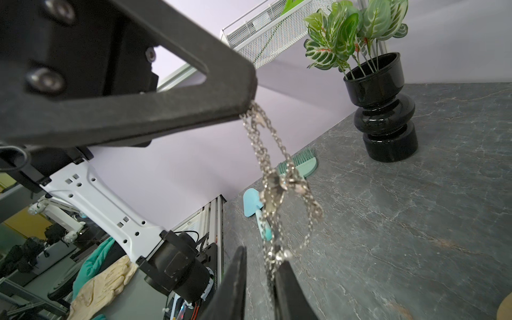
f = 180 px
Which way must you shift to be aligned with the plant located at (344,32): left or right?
right
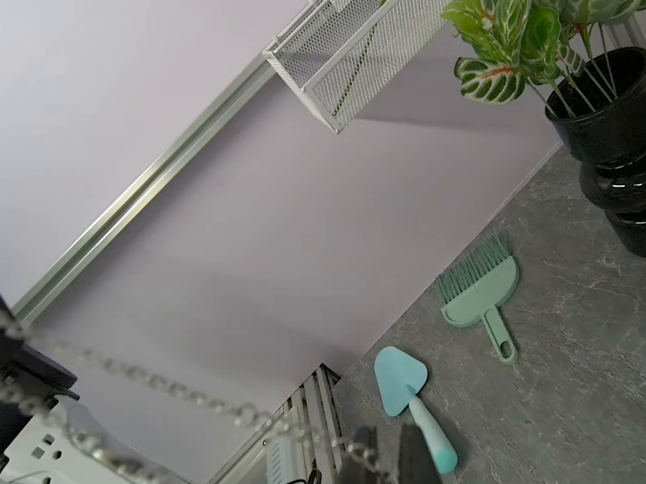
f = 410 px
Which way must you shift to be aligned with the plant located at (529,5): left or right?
right
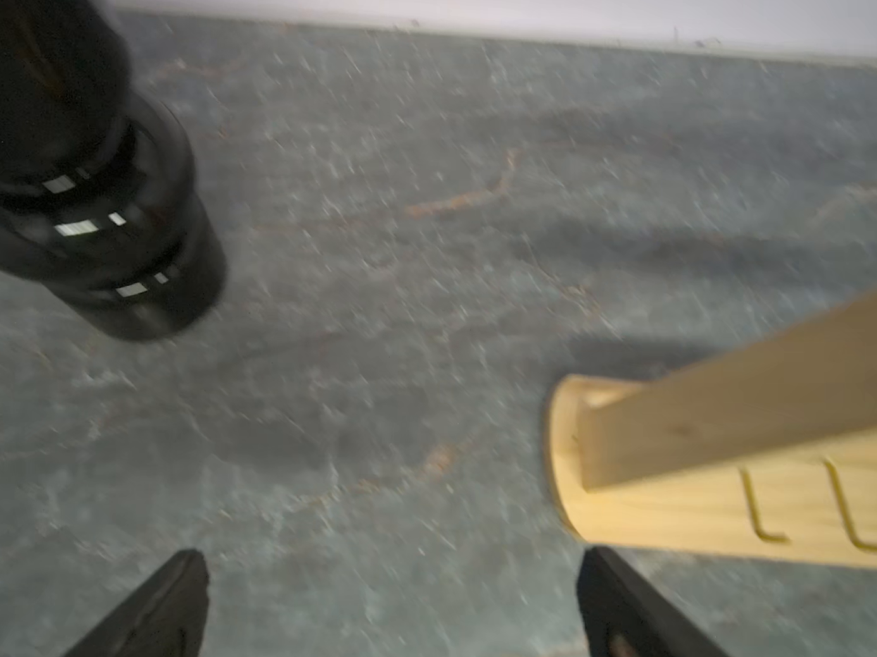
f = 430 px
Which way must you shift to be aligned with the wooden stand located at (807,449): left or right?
right
